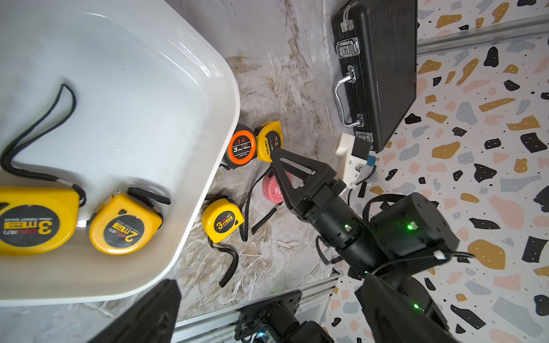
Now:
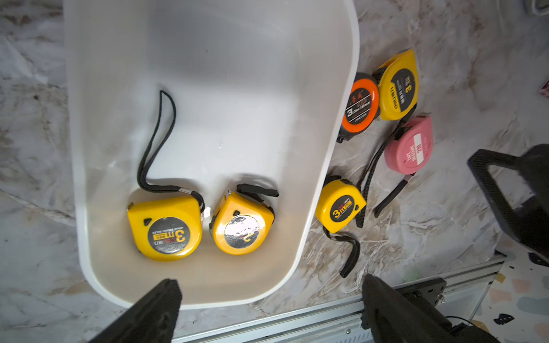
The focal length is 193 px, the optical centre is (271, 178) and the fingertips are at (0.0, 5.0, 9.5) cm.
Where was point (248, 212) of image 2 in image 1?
[136, 213]
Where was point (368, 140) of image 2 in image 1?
[251, 173]
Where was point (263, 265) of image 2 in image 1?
[141, 265]
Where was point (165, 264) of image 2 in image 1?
[12, 259]
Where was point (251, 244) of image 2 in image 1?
[132, 245]
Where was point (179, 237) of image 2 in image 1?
[43, 229]
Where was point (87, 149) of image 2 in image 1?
out of view
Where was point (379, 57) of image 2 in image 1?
[262, 120]
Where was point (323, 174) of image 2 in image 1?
[206, 189]
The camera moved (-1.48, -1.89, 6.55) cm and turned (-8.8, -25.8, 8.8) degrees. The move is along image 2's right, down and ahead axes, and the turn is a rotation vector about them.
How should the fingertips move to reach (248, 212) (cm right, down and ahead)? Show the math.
Same point in image 1: (136, 213)
Lens distortion: small
Without the rotation = (136, 213) rotated by (8.8, 25.8, -8.8) degrees = (244, 190)
Shift in y = 190 − 212 = -22 px
Pixels from centre = 190 − 178 = 12 px
Depth = (focal length × move down − pixels from centre × move ahead) ÷ shift = (193 × (-1.89) − 12 × 6.55) ÷ (-22) = (-364.77 − 78.6) ÷ (-22) = -443.37 ÷ (-22) = 20.2 cm
Right of the camera ≈ -2.4 cm
Down from the camera ≈ 3.4 cm
From the fingertips = (right, down, depth) − fingertips = (-2.4, 3.4, 20.2) − (0.0, 5.0, 9.5) = (-2.4, -1.6, 10.7) cm
Is that point where the fingertips would close? no
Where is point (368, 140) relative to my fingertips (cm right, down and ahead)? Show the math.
Same point in image 1: (251, 173)
Lens distortion: small
Without the rotation = (251, 173) rotated by (8.8, 25.8, -8.8) degrees = (338, 138)
Shift in x = 338 − 368 = -30 px
Pixels from centre = 338 − 271 = 67 px
Depth = (focal length × move right − pixels from centre × move ahead) ÷ shift = (193 × (-1.48) − 67 × 6.55) ÷ (-30) = (-285.64 − 438.85) ÷ (-30) = -724.49 ÷ (-30) = 24.1 cm
Right of the camera ≈ 12.1 cm
Down from the camera ≈ -4.5 cm
From the fingertips = (right, down, depth) − fingertips = (12.1, -4.5, 24.1) − (0.0, 5.0, 9.5) = (12.1, -9.5, 14.6) cm
Is that point where the fingertips would close? no
